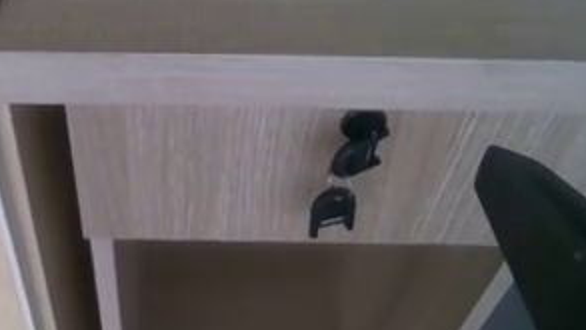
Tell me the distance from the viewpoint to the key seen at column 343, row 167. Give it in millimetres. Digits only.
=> 334
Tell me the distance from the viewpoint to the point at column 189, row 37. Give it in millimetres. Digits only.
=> 289
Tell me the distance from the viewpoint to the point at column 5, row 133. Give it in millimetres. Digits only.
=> 304
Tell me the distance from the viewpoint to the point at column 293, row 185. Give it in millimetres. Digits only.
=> 365
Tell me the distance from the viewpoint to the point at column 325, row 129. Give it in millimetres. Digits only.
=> 338
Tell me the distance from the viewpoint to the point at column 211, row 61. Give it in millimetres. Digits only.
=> 283
